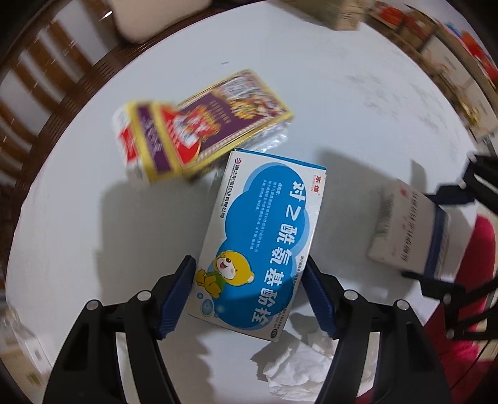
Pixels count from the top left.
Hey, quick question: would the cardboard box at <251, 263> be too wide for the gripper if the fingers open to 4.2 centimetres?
Yes.
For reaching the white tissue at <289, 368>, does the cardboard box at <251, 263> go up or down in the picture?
Down.
